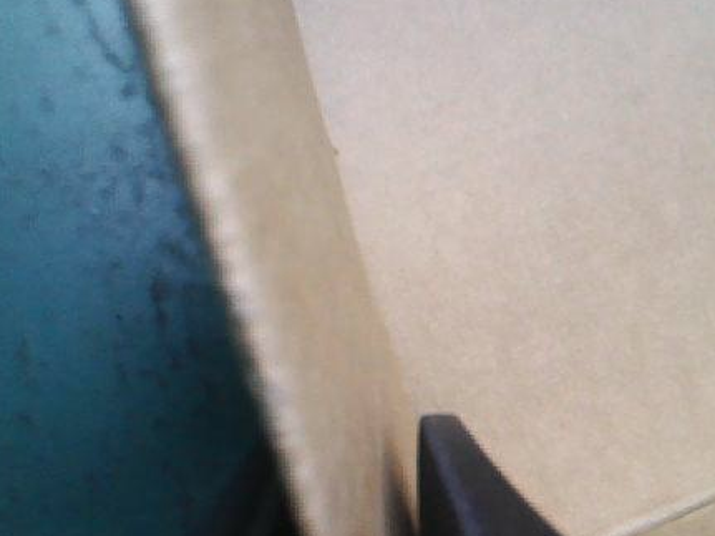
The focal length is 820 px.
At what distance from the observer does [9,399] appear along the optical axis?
0.187 meters

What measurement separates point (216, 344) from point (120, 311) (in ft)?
0.077

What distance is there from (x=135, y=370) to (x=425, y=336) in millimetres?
68

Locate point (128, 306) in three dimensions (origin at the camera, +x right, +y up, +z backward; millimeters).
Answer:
(-54, -9, -192)

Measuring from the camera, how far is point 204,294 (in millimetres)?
194

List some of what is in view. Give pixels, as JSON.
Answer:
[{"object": "wall", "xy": [309, 324]}]

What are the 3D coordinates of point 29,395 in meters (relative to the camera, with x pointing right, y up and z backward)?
(-0.075, -0.029, -0.188)

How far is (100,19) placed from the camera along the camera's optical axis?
0.634 ft

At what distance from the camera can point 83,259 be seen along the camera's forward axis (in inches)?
7.51

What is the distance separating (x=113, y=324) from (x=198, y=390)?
0.025m

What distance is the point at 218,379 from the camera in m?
0.194

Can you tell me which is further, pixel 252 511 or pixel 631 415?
pixel 631 415

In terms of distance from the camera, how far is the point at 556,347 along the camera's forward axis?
0.644 ft

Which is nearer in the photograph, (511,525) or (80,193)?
(511,525)

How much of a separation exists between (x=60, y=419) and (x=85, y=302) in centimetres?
2.7

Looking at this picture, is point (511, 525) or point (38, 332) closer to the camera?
point (511, 525)

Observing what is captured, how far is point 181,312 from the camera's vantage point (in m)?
0.193

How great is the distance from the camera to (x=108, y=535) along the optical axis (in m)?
0.189
